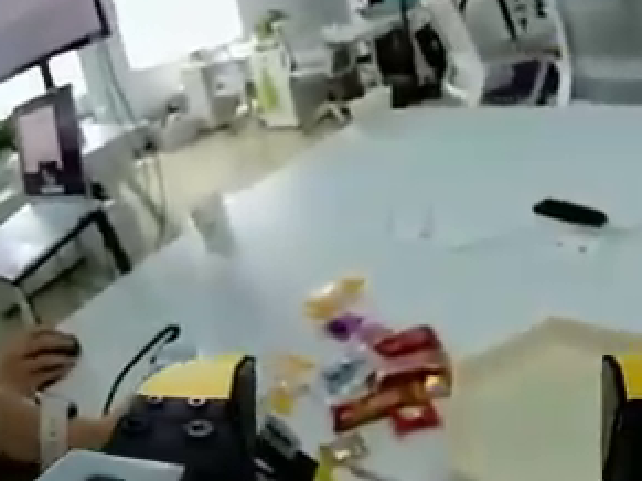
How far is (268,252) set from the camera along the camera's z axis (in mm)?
784

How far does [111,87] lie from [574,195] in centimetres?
476.3

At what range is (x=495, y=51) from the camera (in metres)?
1.942

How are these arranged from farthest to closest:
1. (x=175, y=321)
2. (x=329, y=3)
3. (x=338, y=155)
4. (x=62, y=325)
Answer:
(x=329, y=3) > (x=338, y=155) > (x=62, y=325) > (x=175, y=321)

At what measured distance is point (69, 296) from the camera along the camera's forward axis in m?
2.446

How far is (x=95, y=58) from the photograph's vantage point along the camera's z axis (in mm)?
4174

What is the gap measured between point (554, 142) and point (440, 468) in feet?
2.351

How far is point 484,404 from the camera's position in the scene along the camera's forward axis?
0.405m

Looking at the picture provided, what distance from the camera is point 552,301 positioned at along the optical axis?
0.490m

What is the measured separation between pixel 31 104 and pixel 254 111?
12.451ft

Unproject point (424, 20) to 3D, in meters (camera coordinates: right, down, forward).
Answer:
(0.945, -2.085, 4.024)

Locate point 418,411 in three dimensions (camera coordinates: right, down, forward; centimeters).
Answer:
(8.3, 16.4, 41.7)

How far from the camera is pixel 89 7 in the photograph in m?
0.657

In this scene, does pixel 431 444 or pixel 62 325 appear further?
pixel 62 325

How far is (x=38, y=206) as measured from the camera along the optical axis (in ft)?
3.269

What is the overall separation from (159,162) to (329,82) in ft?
6.090

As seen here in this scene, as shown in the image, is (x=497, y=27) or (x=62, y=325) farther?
(x=497, y=27)
